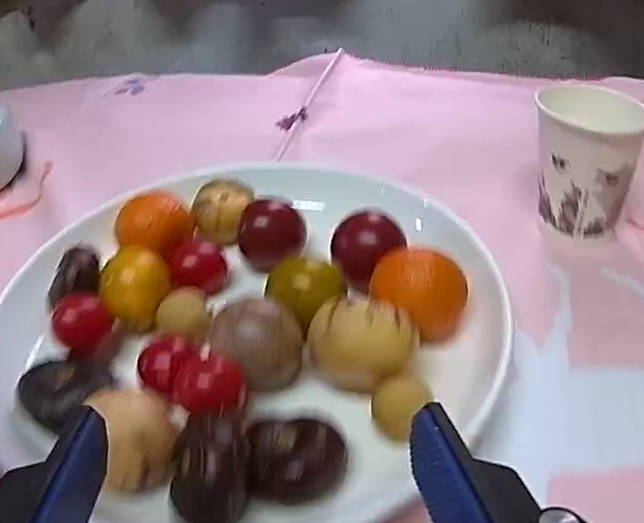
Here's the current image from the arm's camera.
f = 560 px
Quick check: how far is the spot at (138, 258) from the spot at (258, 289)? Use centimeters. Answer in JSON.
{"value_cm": 6.7}
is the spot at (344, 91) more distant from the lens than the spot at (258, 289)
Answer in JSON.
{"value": true}
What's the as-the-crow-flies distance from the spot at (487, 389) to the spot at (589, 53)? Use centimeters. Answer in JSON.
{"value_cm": 87.3}
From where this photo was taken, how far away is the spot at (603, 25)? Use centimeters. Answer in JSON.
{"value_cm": 81.5}
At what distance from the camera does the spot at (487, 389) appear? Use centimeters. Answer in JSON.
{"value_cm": 20.4}
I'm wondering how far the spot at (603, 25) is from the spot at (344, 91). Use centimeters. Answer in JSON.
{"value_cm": 62.7}
